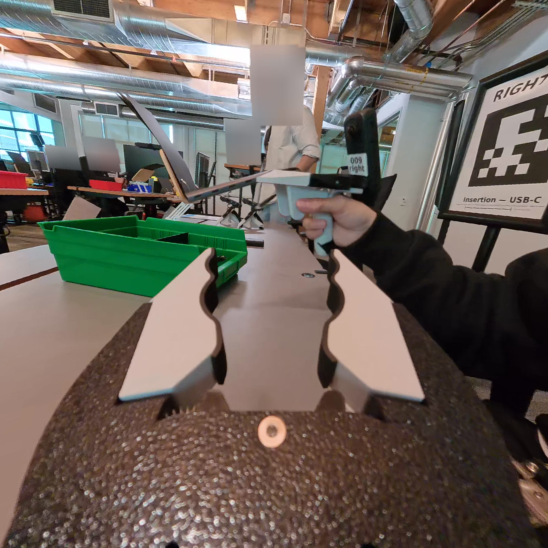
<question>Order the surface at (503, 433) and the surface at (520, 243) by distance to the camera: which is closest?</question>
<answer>The surface at (503, 433).</answer>
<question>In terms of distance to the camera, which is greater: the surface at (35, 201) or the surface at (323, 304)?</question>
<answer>The surface at (35, 201).</answer>
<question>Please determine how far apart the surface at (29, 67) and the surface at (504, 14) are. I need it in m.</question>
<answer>7.80 m.</answer>
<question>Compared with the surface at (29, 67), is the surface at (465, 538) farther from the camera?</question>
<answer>No.</answer>
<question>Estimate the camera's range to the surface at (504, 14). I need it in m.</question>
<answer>2.50 m.</answer>
